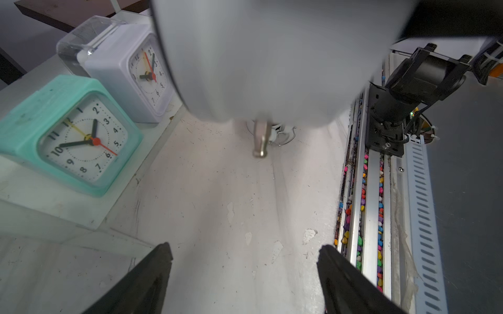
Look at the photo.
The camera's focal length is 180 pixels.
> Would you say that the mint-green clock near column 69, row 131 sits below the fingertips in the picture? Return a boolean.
false
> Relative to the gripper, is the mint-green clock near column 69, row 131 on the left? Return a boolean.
true
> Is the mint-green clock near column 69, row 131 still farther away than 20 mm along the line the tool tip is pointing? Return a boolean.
true
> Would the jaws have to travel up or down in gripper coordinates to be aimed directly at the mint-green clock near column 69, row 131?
up
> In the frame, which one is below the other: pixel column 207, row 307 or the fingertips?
pixel column 207, row 307
